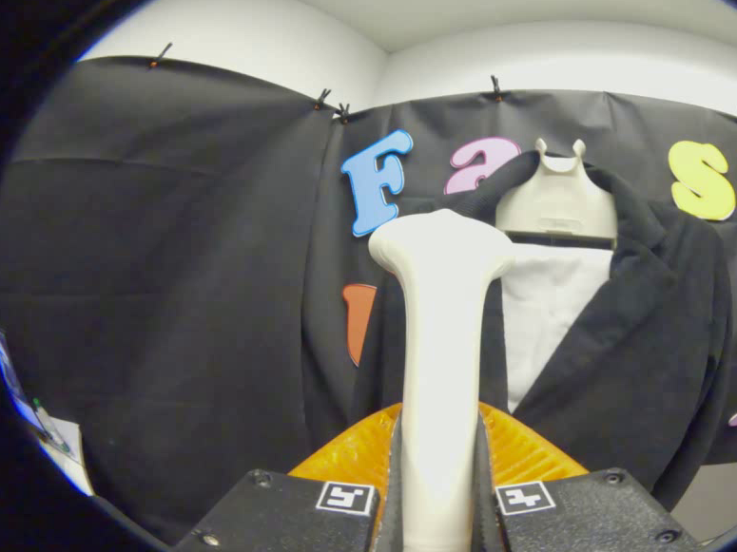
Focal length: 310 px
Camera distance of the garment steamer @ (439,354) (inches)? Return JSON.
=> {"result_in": 4.7}
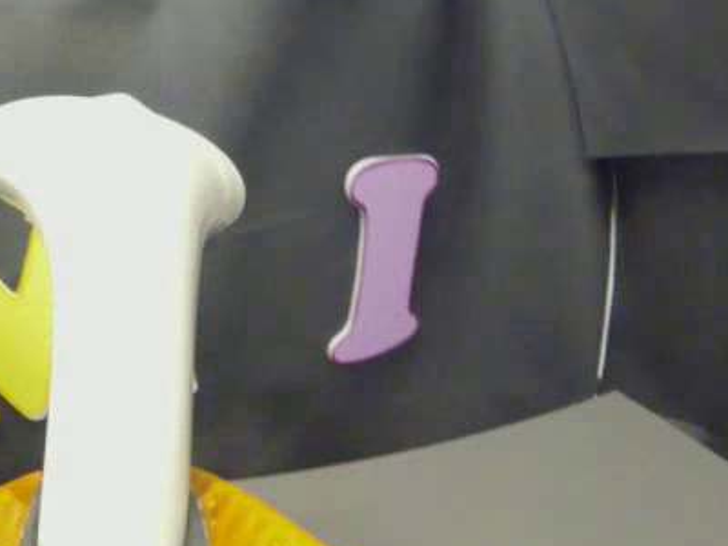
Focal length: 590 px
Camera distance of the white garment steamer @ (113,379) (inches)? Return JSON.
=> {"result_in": 4.5}
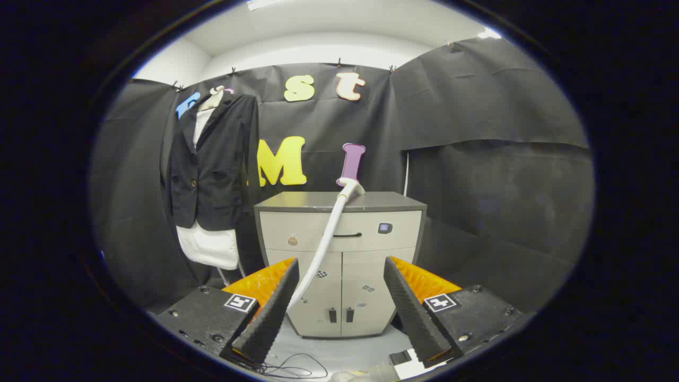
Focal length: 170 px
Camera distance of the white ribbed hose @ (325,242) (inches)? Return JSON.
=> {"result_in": 15.2}
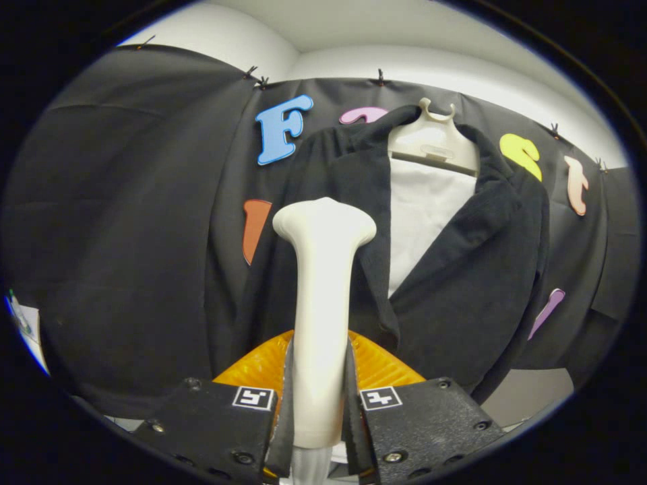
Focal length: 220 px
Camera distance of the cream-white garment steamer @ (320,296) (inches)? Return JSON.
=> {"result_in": 4.8}
